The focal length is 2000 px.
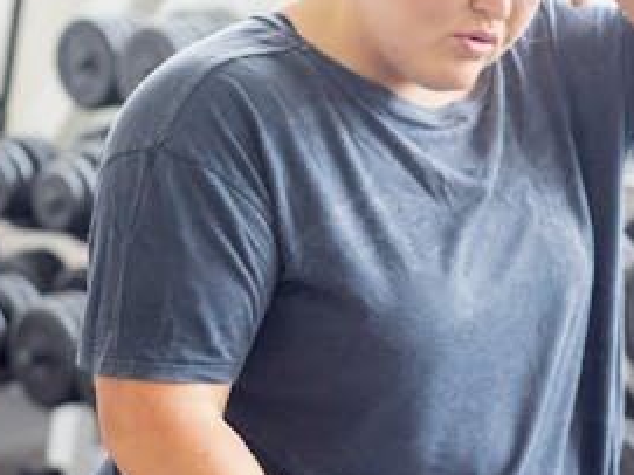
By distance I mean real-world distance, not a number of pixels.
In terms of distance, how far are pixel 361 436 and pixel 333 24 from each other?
0.29 metres

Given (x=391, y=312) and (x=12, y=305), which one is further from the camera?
(x=12, y=305)

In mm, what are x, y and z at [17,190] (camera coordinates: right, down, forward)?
(-552, -86, 3764)

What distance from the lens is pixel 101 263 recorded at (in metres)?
1.32

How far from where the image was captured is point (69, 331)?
339 centimetres

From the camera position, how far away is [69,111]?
13.1ft

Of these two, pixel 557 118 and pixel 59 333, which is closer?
pixel 557 118

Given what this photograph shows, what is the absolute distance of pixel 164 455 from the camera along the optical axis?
129 centimetres

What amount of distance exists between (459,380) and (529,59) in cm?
28

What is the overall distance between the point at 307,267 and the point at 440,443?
6.2 inches

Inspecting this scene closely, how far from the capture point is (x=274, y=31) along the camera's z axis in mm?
1415

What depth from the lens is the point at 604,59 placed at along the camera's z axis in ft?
5.05

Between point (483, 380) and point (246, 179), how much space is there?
0.22 m

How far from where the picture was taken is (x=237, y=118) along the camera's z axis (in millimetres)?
1332

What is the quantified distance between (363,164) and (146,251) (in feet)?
0.56

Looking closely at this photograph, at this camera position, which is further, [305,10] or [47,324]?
[47,324]

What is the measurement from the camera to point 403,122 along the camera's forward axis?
140 cm

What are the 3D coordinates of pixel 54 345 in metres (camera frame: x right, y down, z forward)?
(-0.44, 0.18, 3.41)

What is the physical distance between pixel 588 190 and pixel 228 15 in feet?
8.49

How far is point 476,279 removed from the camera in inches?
54.6

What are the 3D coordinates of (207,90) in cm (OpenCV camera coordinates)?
(-7, -10, 134)
